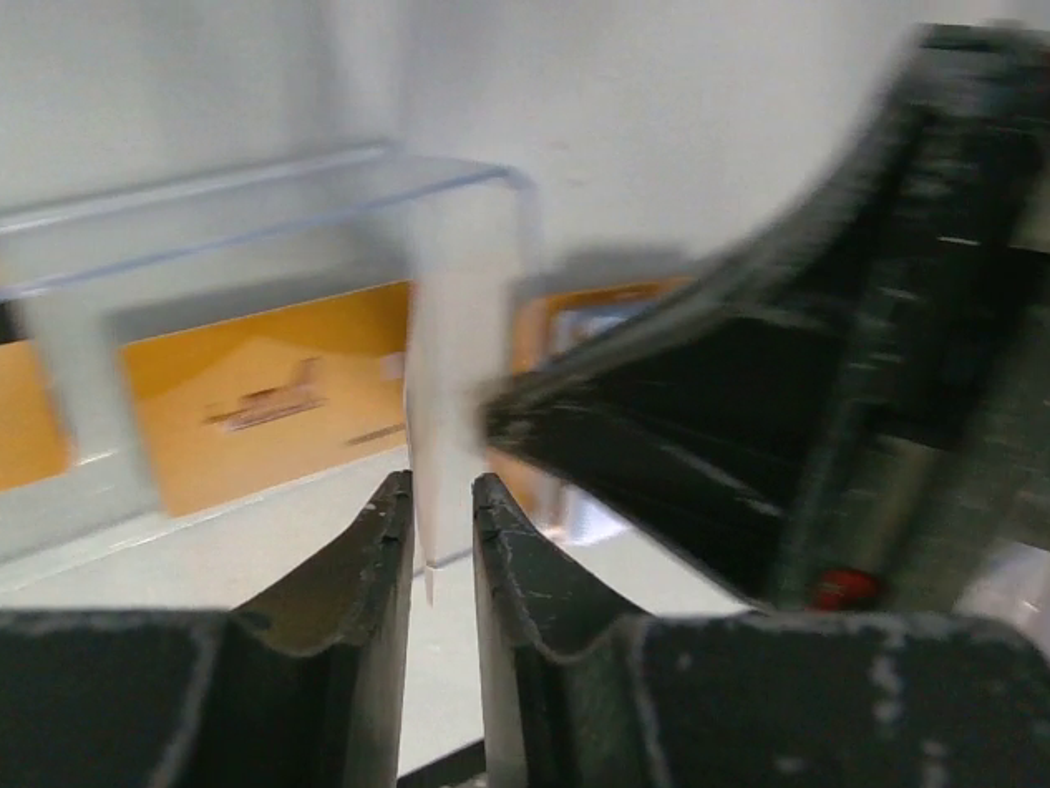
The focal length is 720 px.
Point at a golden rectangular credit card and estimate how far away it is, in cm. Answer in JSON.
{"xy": [267, 389], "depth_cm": 20.6}
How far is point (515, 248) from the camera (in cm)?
23.2
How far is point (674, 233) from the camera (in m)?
0.26
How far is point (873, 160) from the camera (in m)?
0.10
